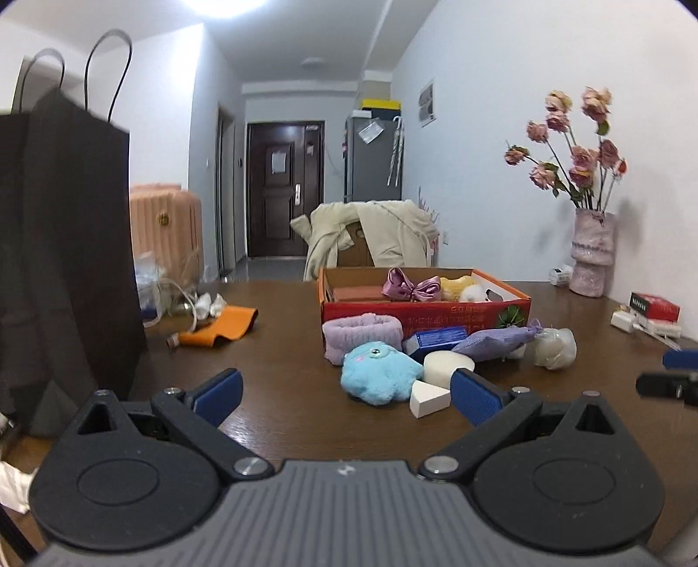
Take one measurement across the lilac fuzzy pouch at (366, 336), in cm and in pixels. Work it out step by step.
Real span ≈ 9.7 cm
Endpoints: (326, 344), (402, 330)
Apparent span = √((402 - 326)² + (344 - 330)²) = 77 px
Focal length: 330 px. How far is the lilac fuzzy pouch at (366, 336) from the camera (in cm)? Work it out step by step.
Distance from the camera = focal length · real span / apparent span = 330 · 9.7 / 77 = 41.6 cm
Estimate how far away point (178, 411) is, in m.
0.078
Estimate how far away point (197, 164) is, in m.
2.667
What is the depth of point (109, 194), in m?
0.305
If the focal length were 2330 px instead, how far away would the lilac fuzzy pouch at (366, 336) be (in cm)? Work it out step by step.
Distance from the camera = focal length · real span / apparent span = 2330 · 9.7 / 77 = 293.5 cm
